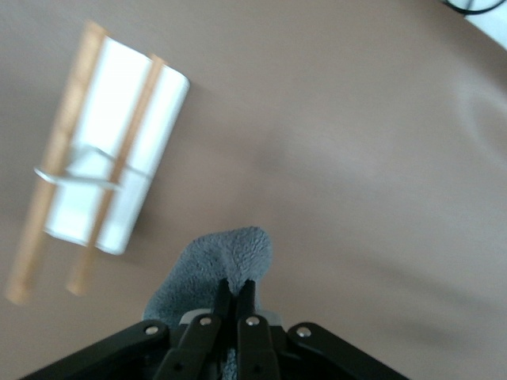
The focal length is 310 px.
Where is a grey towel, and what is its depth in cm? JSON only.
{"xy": [236, 255], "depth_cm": 15.5}
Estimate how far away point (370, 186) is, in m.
0.454
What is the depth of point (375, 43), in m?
0.394
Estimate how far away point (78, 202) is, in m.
0.368
